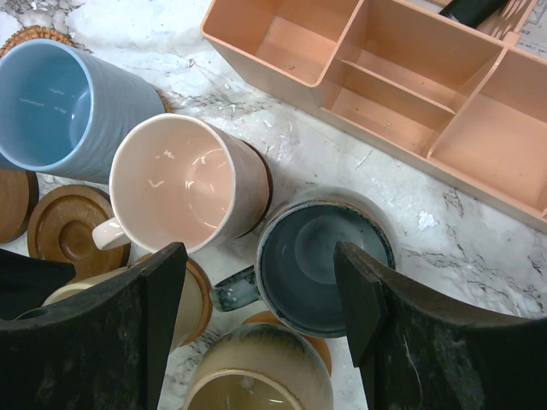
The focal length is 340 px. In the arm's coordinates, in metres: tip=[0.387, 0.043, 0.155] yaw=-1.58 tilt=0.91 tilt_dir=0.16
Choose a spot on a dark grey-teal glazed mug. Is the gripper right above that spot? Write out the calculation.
Dark grey-teal glazed mug: at (291, 275)
Spot straight below the gripper: (284, 236)
Error right in the picture ≈ 0.001 m
Error up in the picture ≈ -0.029 m
Picture right, in the arm's axes = (cos(yaw), sin(yaw)) = (cos(-1.58), sin(-1.58)) = (-0.009, -1.000)
Picture up, in the arm's axes = (-sin(yaw), cos(yaw)) = (1.000, -0.009)
Move = error right × picture right + error up × picture up = 0.001 × (-0.009, -1.000) + (-0.029) × (1.000, -0.009) = (-0.029, -0.001) m
Goal = tip + move = (0.387, 0.043) + (-0.029, -0.001) = (0.358, 0.042) m
Distance to move = √((-0.029)² + (-0.001)²) = 0.029 m
Lined up (within 0.02 m)? 0.029 ≥ 0.02, so no
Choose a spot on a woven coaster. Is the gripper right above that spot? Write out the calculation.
Woven coaster: at (35, 32)
Spot straight below the gripper: (284, 236)
Error right in the picture ≈ -0.259 m
Error up in the picture ≈ 0.195 m
Picture right, in the arm's axes = (cos(yaw), sin(yaw)) = (cos(-1.58), sin(-1.58)) = (-0.009, -1.000)
Picture up, in the arm's axes = (-sin(yaw), cos(yaw)) = (1.000, -0.009)
Move = error right × picture right + error up × picture up = -0.259 × (-0.009, -1.000) + 0.195 × (1.000, -0.009) = (0.197, 0.257) m
Goal = tip + move = (0.387, 0.043) + (0.197, 0.257) = (0.584, 0.300) m
Distance to move = √(0.197² + 0.257²) = 0.324 m
Lined up (within 0.02 m)? 0.324 ≥ 0.02, so no
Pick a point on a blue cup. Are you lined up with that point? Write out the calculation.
Blue cup: at (71, 106)
Spot straight below the gripper: (284, 236)
Error right in the picture ≈ -0.204 m
Error up in the picture ≈ 0.113 m
Picture right, in the arm's axes = (cos(yaw), sin(yaw)) = (cos(-1.58), sin(-1.58)) = (-0.009, -1.000)
Picture up, in the arm's axes = (-sin(yaw), cos(yaw)) = (1.000, -0.009)
Move = error right × picture right + error up × picture up = -0.204 × (-0.009, -1.000) + 0.113 × (1.000, -0.009) = (0.115, 0.203) m
Goal = tip + move = (0.387, 0.043) + (0.115, 0.203) = (0.502, 0.246) m
Distance to move = √(0.115² + 0.203²) = 0.233 m
Lined up (within 0.02 m)? 0.233 ≥ 0.02, so no
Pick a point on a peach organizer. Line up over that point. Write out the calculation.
Peach organizer: at (443, 94)
Spot straight below the gripper: (284, 236)
Error right in the picture ≈ 0.111 m
Error up in the picture ≈ 0.102 m
Picture right, in the arm's axes = (cos(yaw), sin(yaw)) = (cos(-1.58), sin(-1.58)) = (-0.009, -1.000)
Picture up, in the arm's axes = (-sin(yaw), cos(yaw)) = (1.000, -0.009)
Move = error right × picture right + error up × picture up = 0.111 × (-0.009, -1.000) + 0.102 × (1.000, -0.009) = (0.101, -0.112) m
Goal = tip + move = (0.387, 0.043) + (0.101, -0.112) = (0.488, -0.069) m
Distance to move = √(0.101² + (-0.112)²) = 0.151 m
Lined up to begin with (within 0.02 m)? 0.151 ≥ 0.02, so no
